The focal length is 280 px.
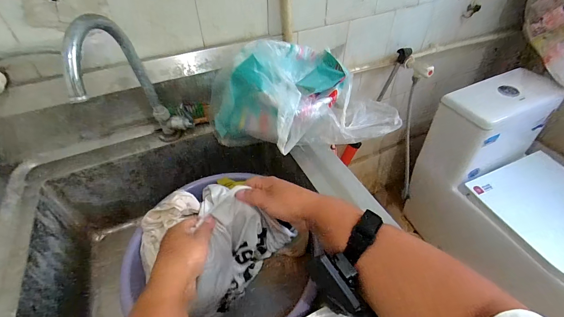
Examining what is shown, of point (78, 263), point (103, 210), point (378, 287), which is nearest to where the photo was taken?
point (378, 287)

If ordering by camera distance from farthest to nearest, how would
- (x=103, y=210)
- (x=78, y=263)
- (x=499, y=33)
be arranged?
(x=499, y=33) → (x=103, y=210) → (x=78, y=263)

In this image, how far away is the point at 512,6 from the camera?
934mm

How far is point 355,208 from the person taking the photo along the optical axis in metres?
0.358

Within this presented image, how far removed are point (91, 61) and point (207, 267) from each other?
40.0cm

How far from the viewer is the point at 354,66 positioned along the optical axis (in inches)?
31.85

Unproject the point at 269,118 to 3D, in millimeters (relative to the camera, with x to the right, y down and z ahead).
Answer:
(-23, -78, 543)

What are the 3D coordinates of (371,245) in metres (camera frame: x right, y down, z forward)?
(0.107, 0.104, 0.336)

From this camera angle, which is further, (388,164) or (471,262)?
(388,164)

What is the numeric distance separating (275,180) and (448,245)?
0.962 m

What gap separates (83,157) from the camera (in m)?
0.554

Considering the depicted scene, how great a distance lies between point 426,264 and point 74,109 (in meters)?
0.624

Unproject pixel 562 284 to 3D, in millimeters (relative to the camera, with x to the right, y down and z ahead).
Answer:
(743, 335, 744)

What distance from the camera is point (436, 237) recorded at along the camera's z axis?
3.608 ft

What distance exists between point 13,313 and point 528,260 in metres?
1.115

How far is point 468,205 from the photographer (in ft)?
2.935

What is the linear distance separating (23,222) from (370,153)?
1.067 meters

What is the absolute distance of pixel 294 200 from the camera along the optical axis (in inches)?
14.73

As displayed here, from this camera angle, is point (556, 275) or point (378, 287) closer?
point (378, 287)

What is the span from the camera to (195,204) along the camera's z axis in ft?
1.656

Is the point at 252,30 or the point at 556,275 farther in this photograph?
the point at 556,275

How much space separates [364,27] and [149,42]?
1.753 feet

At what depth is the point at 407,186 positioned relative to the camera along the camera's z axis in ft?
3.625
